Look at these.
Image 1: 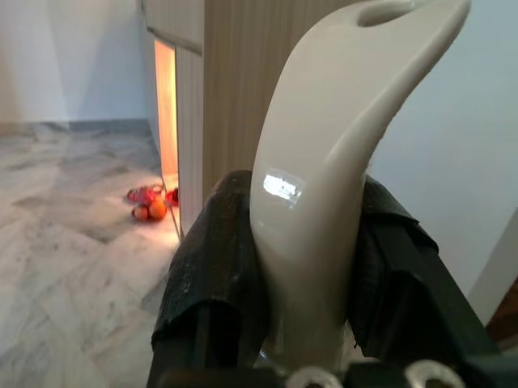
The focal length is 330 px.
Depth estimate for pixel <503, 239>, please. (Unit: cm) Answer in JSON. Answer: {"estimate_cm": 59.6}
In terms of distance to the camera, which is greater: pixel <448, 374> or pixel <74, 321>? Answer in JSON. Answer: {"estimate": "pixel <74, 321>"}
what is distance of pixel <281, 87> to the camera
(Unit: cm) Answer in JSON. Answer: {"estimate_cm": 6.4}
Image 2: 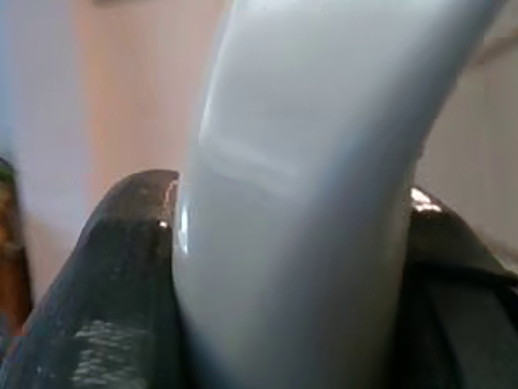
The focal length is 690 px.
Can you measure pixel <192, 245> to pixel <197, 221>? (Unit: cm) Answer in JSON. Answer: {"estimate_cm": 0.2}
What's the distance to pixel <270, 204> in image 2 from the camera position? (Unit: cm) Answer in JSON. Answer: {"estimate_cm": 5.7}
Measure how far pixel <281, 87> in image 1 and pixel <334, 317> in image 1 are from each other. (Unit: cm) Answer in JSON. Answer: {"estimate_cm": 4.7}
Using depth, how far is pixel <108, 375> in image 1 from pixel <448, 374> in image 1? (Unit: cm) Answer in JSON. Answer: {"estimate_cm": 97.3}
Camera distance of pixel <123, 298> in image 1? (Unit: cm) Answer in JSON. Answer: {"estimate_cm": 104.3}
